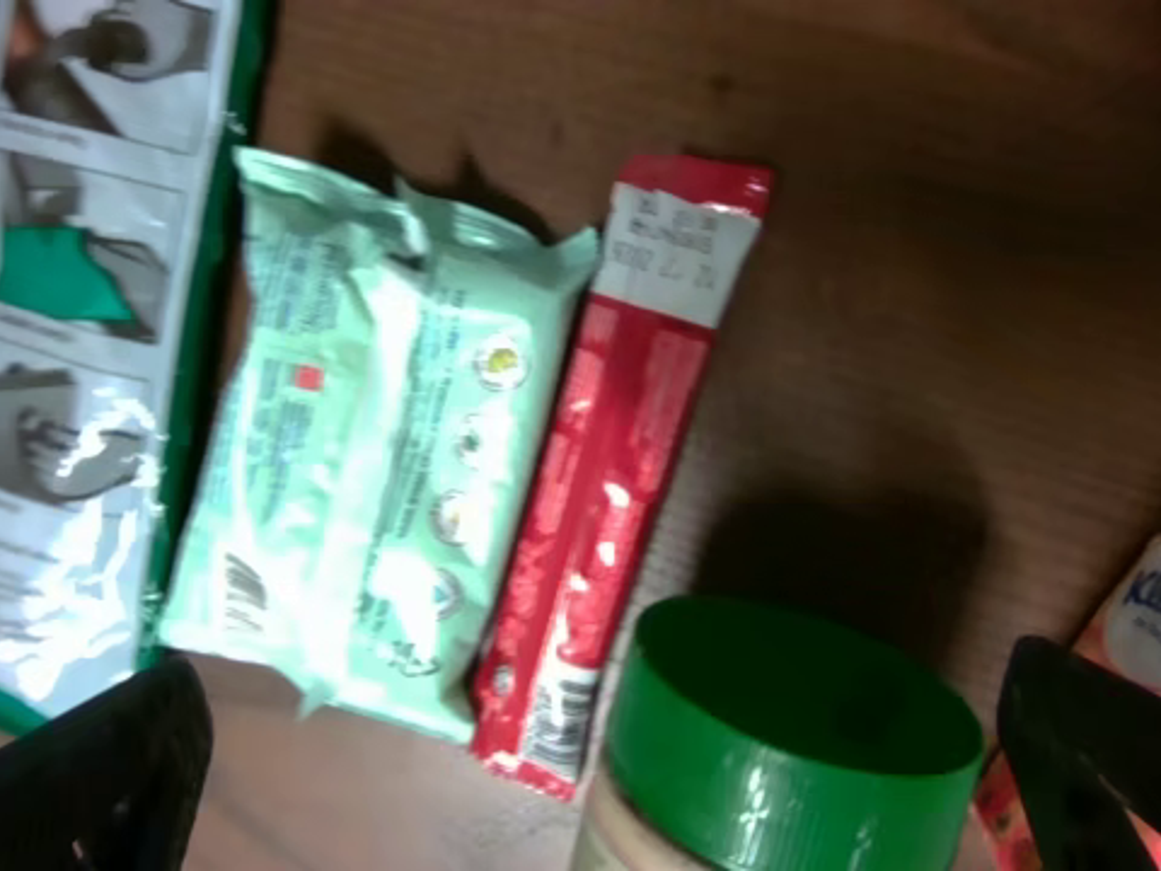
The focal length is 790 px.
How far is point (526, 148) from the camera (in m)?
0.182
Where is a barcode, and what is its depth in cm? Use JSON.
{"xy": [564, 698], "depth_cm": 18.5}
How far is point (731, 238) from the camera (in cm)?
16.5
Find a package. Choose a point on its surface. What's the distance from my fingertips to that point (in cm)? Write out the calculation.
Where the fingertips would meet: pixel (586, 720), depth: about 9.5 cm
Package: pixel (688, 202), depth: about 16.7 cm
Forward = object depth - fingertip depth = 16.7 - 9.5 = 7.2 cm
Right of the fingertips: about 2.2 cm
Down from the fingertips: about -8.4 cm
Straight-line distance = sqrt(forward^2 + right^2 + down^2) = sqrt(7.2^2 + 2.2^2 + (-8.4)^2) = 11.3 cm
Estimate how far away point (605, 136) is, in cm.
17.7
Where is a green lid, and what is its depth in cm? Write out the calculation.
Position in the image: (796, 746)
Edges: (617, 698), (968, 800)
Size in the image = sqrt((968 - 617)^2 + (800 - 698)^2) = 366 px
Physical size: about 5.9 cm
Depth = focal length * physical size / size in the image = 790 * 5.9 / 366 = 12.7 cm
